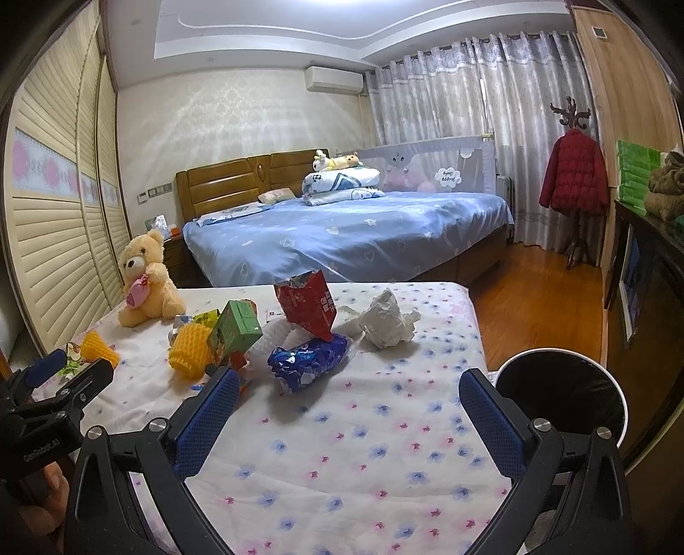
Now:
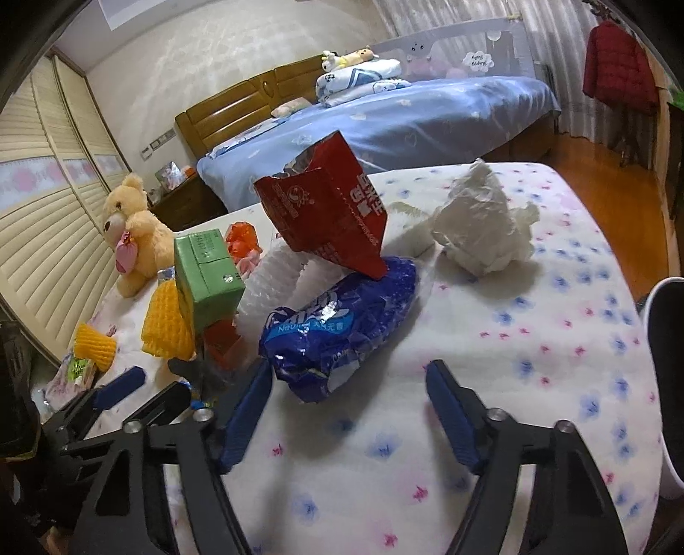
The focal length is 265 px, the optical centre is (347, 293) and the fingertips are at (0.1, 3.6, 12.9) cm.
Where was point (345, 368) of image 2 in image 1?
[309, 375]
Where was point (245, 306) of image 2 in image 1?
[257, 345]
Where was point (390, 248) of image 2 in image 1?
[336, 329]
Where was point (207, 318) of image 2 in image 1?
[237, 346]
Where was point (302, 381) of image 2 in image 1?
[289, 375]
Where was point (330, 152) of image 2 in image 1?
[315, 280]
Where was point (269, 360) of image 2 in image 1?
[274, 365]
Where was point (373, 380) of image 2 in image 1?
[319, 390]
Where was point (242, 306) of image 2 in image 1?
[255, 345]
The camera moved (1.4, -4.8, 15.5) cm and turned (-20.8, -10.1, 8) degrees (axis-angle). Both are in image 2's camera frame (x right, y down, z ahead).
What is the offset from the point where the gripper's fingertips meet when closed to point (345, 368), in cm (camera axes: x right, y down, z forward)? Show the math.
Same point in image 1: (309, 375)
Lens distortion: small
With the camera's turn undone = (309, 375) rotated by (20.8, 10.1, -8) degrees = (362, 277)
Shift in y = 277 - 368 = -91 px
Pixels from centre = 277 - 293 = -16 px
Depth = (focal length * move down - pixels from centre * move ahead) / shift = (265 * (-4.8) - (-16) * 15.5) / (-91) = (-1272 - (-248)) / (-91) = -1024 / (-91) = 11.3 cm
Right of the camera = (x - centre x) * depth / focal length = (345 - 347) * 11.3 / 265 = -0.1 cm
Down from the camera = (y - centre y) * depth / focal length = (368 - 293) * 11.3 / 265 = 3.2 cm
From the fingertips = (right, down, depth) - fingertips = (-0.1, 3.2, 11.3) - (0.1, 3.6, 12.9) = (-0.2, -0.4, -1.6) cm
Between the fingers? yes
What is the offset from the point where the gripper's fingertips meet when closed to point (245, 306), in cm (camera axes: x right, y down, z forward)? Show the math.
Same point in image 1: (257, 345)
Lens distortion: small
With the camera's turn undone = (257, 345) rotated by (20.8, 10.1, -8) degrees = (309, 256)
Shift in x = 309 - 245 = 64 px
Pixels from centre = 309 - 347 = -38 px
Depth = (focal length * move right - pixels from centre * move ahead) / shift = (265 * 1.4 - (-38) * 15.5) / 64 = (371 - (-589)) / 64 = 960 / 64 = 15.0 cm
Right of the camera ~ -6.1 cm
Down from the camera ~ 0.7 cm
From the fingertips = (right, down, depth) - fingertips = (-6.1, 0.7, 15.0) - (0.1, 3.6, 12.9) = (-6.2, -2.9, 2.1) cm
Between the fingers? no
